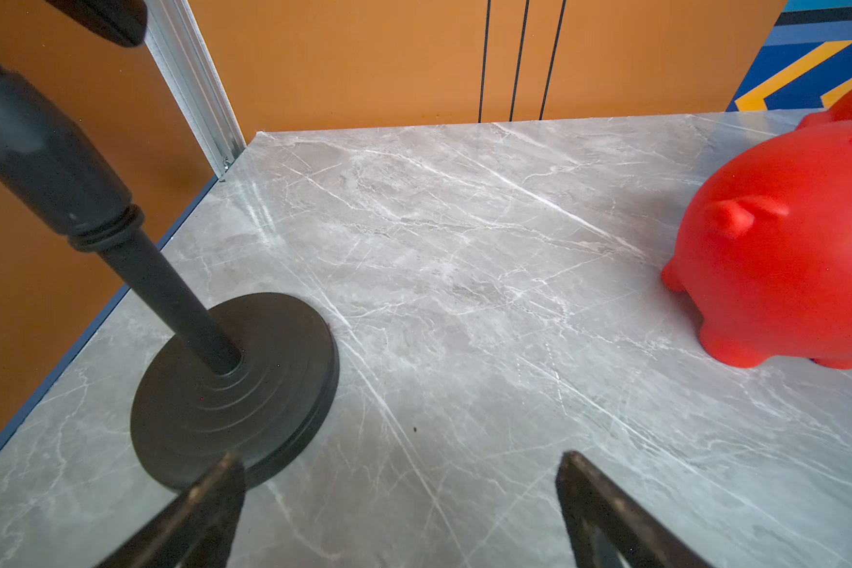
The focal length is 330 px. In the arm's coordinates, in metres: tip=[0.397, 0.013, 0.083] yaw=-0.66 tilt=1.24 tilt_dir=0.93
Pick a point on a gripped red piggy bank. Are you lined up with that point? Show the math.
Gripped red piggy bank: pixel (773, 263)
Where the gripper would land if lowered straight down: (414, 523)
Error right in the image ≈ 0.159 m
Error up in the image ≈ 0.072 m
Image right, in the arm's axes = (cos(yaw), sin(yaw)) = (cos(-0.66), sin(-0.66)) = (0.790, -0.613)
Image up, in the arm's axes = (-sin(yaw), cos(yaw)) = (0.613, 0.790)
Move = error right × image right + error up × image up = 0.159 × (0.790, -0.613) + 0.072 × (0.613, 0.790) = (0.170, -0.041) m
Goal = tip + move = (0.397, 0.013) + (0.170, -0.041) = (0.567, -0.028) m
Length of the move = √(0.170² + (-0.041)²) = 0.175 m
Lined up (within 0.02 m)? 0.175 ≥ 0.02, so no
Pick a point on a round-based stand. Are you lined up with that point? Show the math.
Round-based stand: pixel (256, 410)
Where the gripper would land if lowered straight down: (414, 523)
Error right in the image ≈ -0.078 m
Error up in the image ≈ 0.043 m
Image right, in the arm's axes = (cos(yaw), sin(yaw)) = (cos(-0.66), sin(-0.66)) = (0.790, -0.613)
Image up, in the arm's axes = (-sin(yaw), cos(yaw)) = (0.613, 0.790)
Move = error right × image right + error up × image up = -0.078 × (0.790, -0.613) + 0.043 × (0.613, 0.790) = (-0.035, 0.082) m
Goal = tip + move = (0.397, 0.013) + (-0.035, 0.082) = (0.362, 0.095) m
Length of the move = √((-0.035)² + 0.082²) = 0.089 m
Lined up (within 0.02 m)? 0.089 ≥ 0.02, so no
